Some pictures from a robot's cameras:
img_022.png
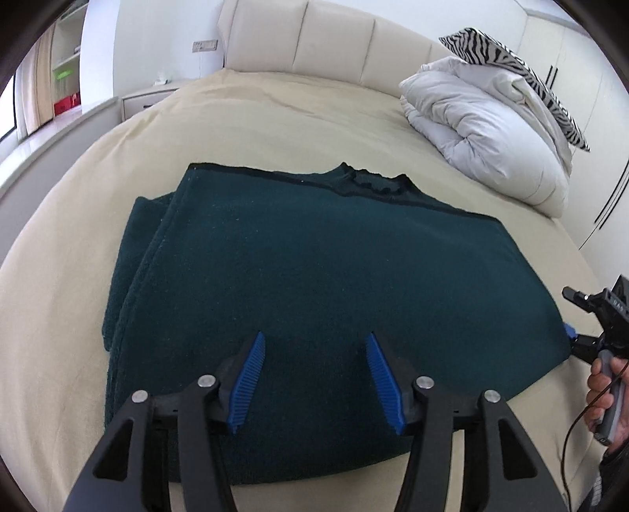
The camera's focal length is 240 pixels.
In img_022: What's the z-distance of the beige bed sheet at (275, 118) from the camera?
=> roughly 0.393 m
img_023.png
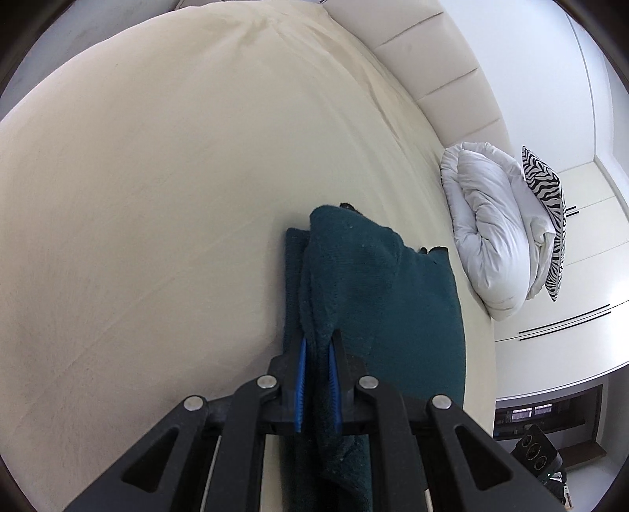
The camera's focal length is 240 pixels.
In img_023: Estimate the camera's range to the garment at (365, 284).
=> roughly 0.145 m
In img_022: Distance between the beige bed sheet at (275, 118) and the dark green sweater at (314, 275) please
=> roughly 0.392 m
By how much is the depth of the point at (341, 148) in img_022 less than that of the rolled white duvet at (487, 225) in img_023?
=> 0.221 m
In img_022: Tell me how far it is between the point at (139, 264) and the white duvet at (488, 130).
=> roughly 0.646 m
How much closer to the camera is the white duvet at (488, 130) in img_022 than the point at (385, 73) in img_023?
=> 0.475 m
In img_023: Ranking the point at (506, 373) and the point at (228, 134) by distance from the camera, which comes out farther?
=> the point at (506, 373)
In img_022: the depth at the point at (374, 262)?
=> roughly 0.171 m
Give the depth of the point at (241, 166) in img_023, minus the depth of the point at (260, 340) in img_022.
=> 0.026 m
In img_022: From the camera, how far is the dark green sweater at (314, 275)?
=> roughly 0.152 m
